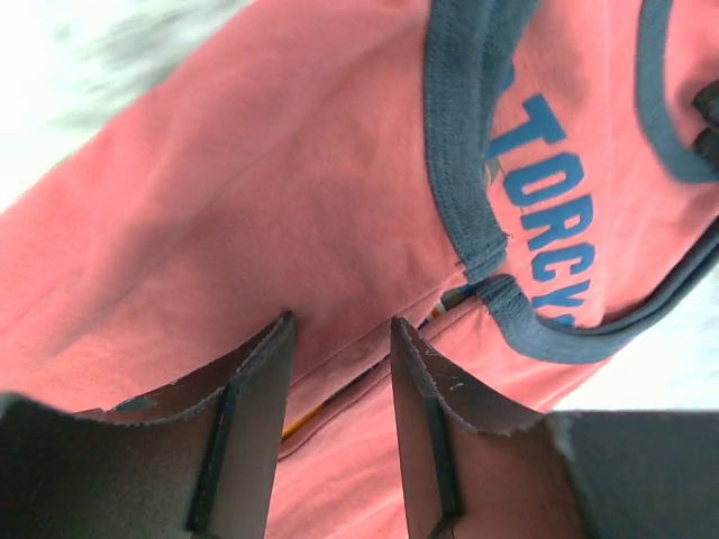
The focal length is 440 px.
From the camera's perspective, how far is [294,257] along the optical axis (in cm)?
14.2

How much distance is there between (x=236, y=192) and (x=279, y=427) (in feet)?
0.224

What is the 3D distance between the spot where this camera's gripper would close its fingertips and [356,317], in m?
0.010

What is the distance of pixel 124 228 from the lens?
0.118 meters

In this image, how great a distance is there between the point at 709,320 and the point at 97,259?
396 millimetres

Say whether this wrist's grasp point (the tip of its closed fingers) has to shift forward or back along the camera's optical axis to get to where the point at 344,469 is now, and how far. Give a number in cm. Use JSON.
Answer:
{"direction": "forward", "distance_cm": 5.0}

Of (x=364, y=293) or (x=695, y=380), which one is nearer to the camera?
(x=364, y=293)

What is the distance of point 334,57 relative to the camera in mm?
120

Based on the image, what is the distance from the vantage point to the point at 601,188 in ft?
0.561

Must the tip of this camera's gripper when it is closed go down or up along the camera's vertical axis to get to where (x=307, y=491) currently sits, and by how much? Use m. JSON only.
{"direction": "down", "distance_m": 0.081}

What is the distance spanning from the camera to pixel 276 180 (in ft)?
0.433

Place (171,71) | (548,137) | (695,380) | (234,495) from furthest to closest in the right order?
(695,380), (548,137), (171,71), (234,495)

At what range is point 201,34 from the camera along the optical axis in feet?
0.348

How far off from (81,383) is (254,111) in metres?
0.099

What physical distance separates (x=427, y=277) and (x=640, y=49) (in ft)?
0.365

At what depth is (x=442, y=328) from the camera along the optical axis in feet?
0.585

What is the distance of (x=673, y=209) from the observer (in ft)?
0.683

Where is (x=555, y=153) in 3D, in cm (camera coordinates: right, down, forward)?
(7.1, -4.3, 15.7)

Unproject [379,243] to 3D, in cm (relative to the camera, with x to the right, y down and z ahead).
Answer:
(0.7, -1.0, 14.8)

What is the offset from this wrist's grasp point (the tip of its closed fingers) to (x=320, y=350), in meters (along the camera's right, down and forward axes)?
(-0.008, 0.011, 0.010)

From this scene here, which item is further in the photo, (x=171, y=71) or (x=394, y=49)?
(x=394, y=49)

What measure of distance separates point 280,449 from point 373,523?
0.086 m

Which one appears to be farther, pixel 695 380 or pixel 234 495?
pixel 695 380

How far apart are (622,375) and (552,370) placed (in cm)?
10.4

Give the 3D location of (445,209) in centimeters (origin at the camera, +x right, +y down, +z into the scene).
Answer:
(3.0, -2.2, 15.0)

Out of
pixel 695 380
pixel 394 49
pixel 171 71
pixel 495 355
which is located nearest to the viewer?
pixel 171 71

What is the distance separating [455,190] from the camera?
0.486ft
